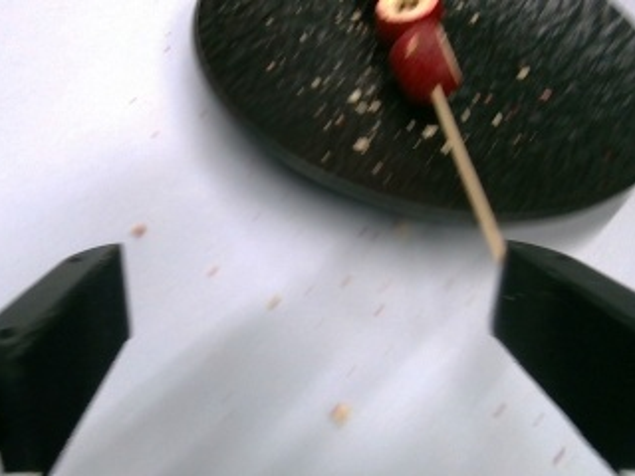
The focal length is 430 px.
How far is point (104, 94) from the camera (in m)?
0.19
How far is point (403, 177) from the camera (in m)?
0.16
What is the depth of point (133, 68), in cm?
20.3
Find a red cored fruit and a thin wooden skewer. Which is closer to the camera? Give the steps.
Red cored fruit: pixel (421, 56), depth ~ 17.6 cm
Thin wooden skewer: pixel (487, 219), depth ~ 14.2 cm
Comparison: 14.2 < 17.6
Closer: thin wooden skewer
